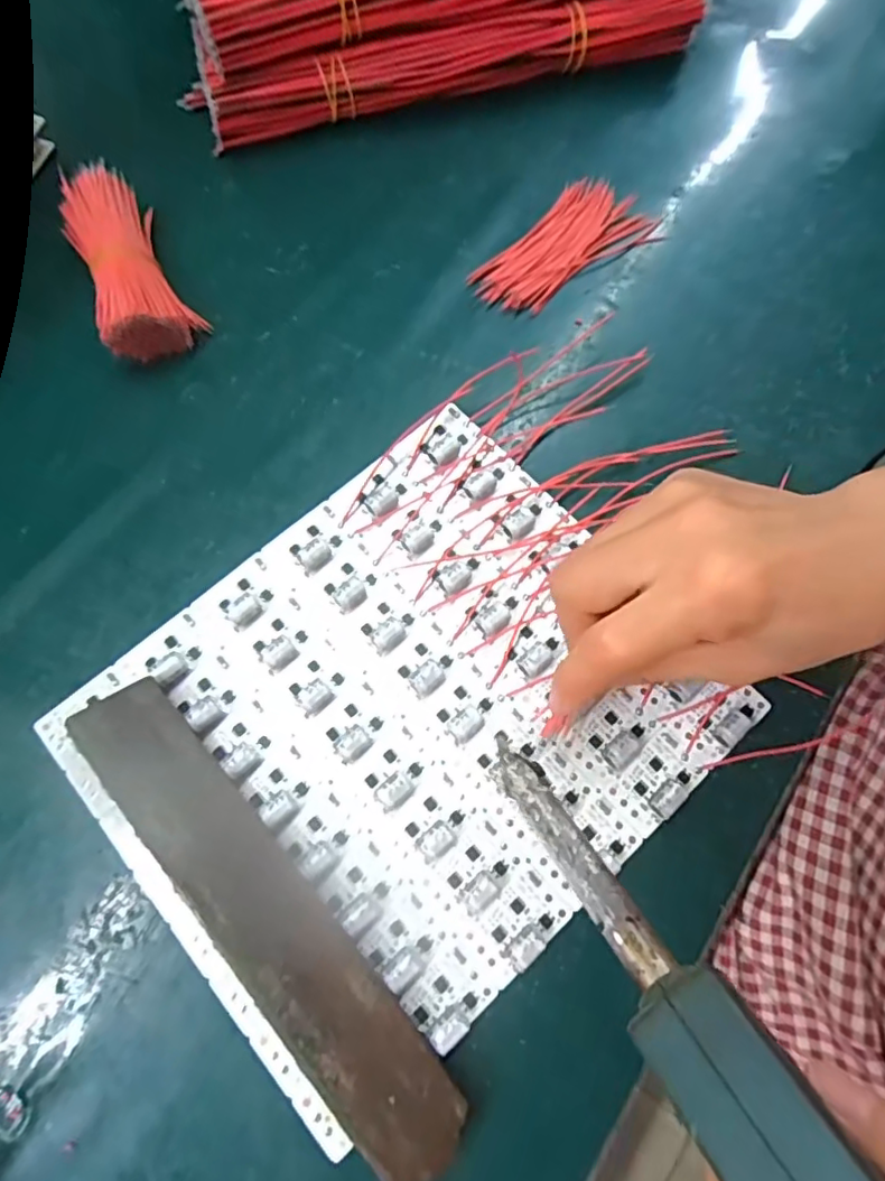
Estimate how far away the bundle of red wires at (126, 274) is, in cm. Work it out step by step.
Endpoints: (79, 168), (176, 355)
Physical span: about 10.7 cm
Apparent span = sqrt((176 - 79)^2 + (355 - 168)^2) = 211 px
Focal length: about 650 px
Depth = focal length * physical span / apparent span = 650 * 10.7 / 211 = 33.0 cm
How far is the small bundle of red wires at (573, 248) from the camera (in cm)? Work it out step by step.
Endpoints: (503, 310), (627, 199)
Physical span: about 9.1 cm
Apparent span = sqrt((627 - 503)^2 + (310 - 199)^2) = 166 px
Depth = focal length * physical span / apparent span = 650 * 9.1 / 166 = 35.6 cm
